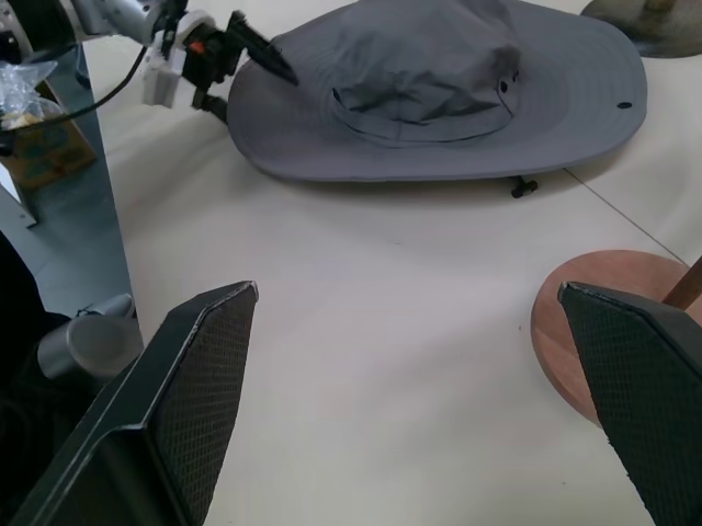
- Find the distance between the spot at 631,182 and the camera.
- 34.3 cm from the camera.
